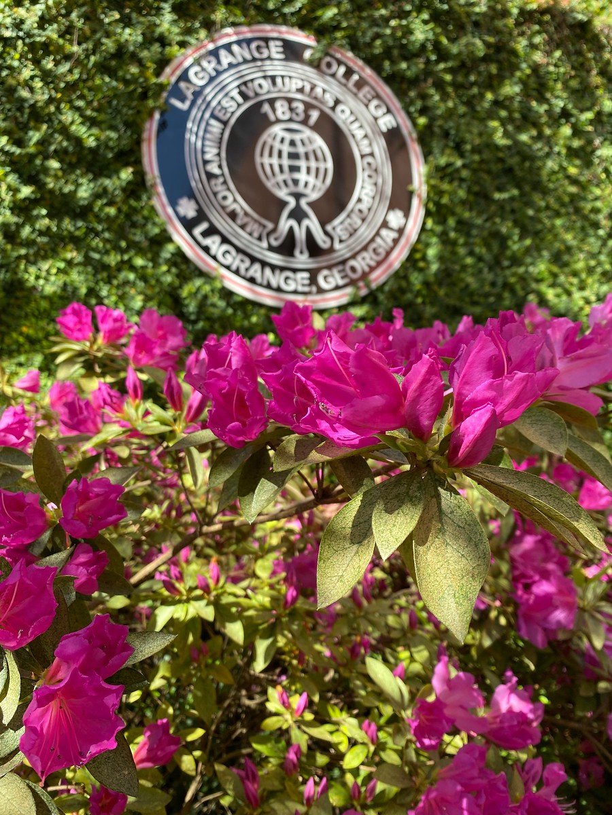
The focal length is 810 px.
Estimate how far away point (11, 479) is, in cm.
40.2
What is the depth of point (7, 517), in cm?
36.2
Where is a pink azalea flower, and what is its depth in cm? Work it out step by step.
Pixel: (494, 386)
Edge pixels: (454, 465), (523, 323)
Size in the image = sqrt((523 - 454)**2 + (465 - 323)**2) = 158 px
Physical size ~ 5.8 cm
Depth = focal length * physical size / size in the image = 810 * 5.8 / 158 = 29.7 cm
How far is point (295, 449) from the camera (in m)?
0.35
